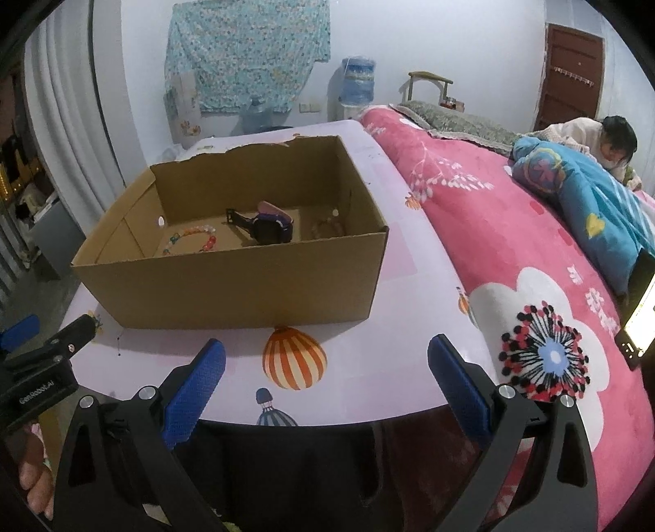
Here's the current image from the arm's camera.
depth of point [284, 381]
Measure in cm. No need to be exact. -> Estimated at 21 cm.
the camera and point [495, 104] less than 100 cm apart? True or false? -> false
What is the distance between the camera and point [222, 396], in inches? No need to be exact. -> 8 in.
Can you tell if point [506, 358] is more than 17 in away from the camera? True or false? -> false
